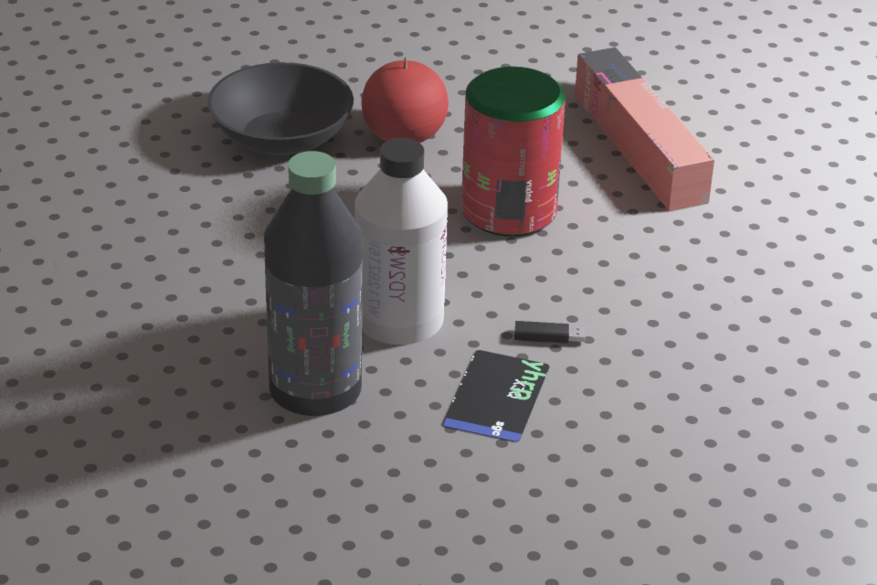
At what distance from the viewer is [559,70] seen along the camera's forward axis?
1.75m

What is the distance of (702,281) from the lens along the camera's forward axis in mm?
1513

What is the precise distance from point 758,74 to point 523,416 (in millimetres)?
504

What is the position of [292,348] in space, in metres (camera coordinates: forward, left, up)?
(1.349, 0.096, -0.037)

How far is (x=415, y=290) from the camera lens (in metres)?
1.42

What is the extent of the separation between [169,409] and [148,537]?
0.408ft

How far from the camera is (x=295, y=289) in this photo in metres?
1.32

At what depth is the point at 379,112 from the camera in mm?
1614

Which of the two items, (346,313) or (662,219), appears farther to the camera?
(662,219)

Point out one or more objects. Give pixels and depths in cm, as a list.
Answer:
- box (644, 129): 160.0 cm

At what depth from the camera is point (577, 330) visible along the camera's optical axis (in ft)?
4.76

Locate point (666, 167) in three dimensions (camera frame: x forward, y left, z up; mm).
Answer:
(1571, -175, 96)

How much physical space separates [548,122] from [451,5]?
370 mm

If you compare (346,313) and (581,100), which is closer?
(346,313)

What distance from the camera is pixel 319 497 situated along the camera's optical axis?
4.321ft

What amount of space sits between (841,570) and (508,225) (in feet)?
1.31

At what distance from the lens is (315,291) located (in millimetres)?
1317
